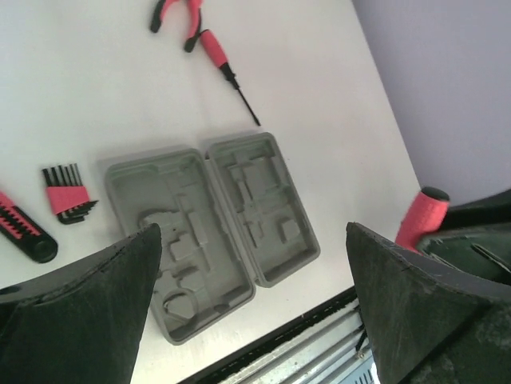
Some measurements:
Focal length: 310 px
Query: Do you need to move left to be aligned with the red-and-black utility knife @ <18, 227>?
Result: yes
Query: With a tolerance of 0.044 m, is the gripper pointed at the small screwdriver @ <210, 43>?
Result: no
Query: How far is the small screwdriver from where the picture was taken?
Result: 0.464 m
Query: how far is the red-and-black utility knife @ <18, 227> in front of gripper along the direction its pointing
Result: 0.073 m
